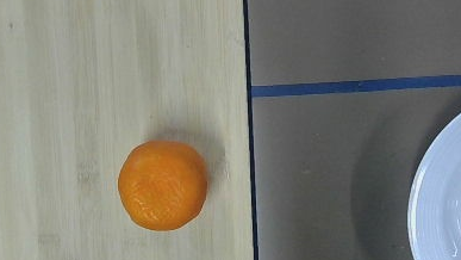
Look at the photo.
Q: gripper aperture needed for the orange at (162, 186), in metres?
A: Approximately 0.069 metres
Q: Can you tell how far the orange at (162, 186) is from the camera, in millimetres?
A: Approximately 422 millimetres
